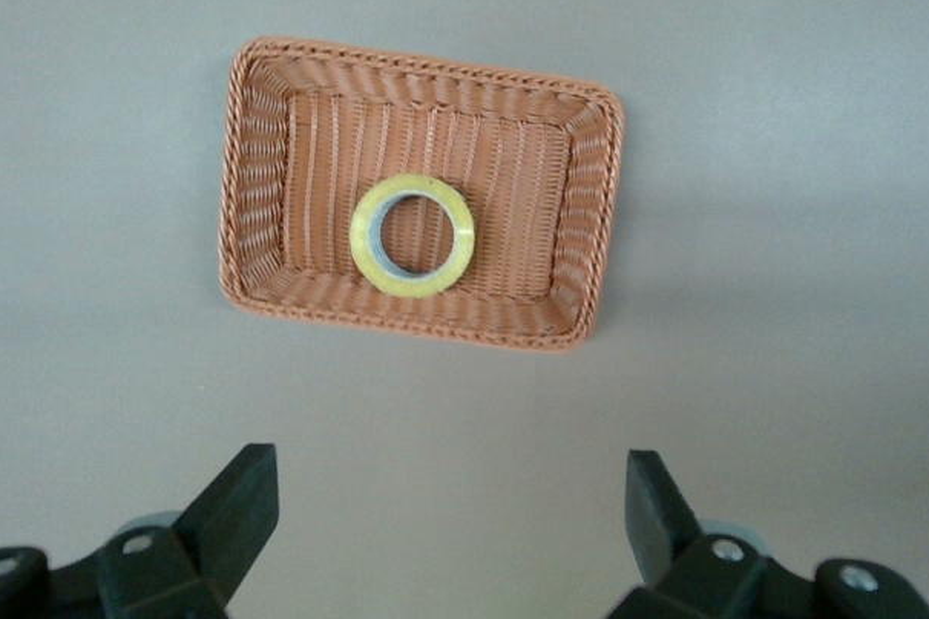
Is the gripper's aim off the tape located at (411,233) by no more than 5 cm? Write 1 for yes and 0 for no.
0
